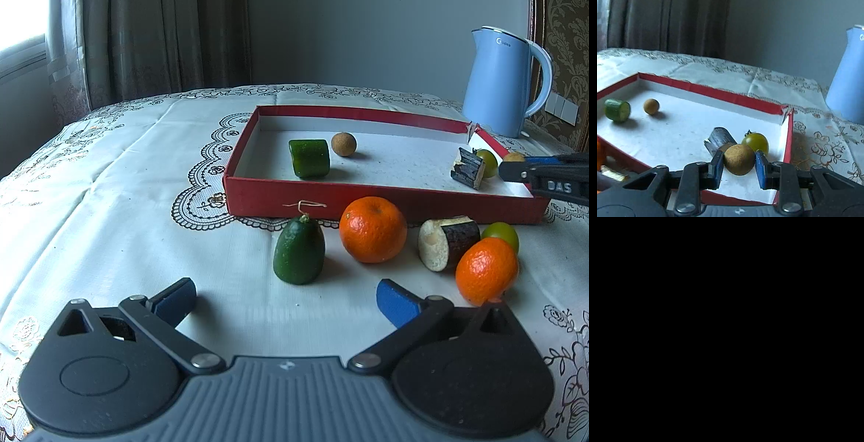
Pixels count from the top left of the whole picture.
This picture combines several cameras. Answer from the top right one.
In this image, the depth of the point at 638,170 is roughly 16.6 centimetres.
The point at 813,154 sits 25.0 centimetres from the camera.
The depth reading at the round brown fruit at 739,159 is 12.7 centimetres.
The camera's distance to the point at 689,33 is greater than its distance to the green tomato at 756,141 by 90.2 centimetres.
